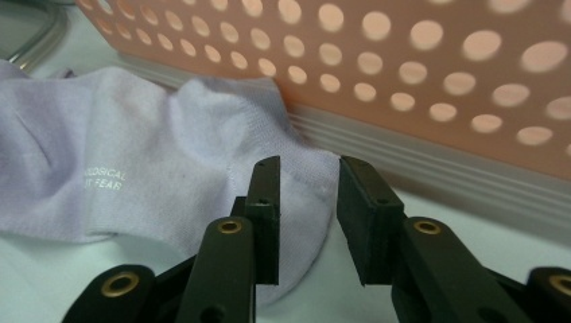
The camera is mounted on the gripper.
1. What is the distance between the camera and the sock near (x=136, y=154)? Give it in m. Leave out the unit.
0.118
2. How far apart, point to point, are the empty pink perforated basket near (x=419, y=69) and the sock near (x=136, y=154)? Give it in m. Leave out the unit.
0.111
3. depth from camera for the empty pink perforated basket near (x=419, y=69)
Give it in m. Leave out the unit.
0.097
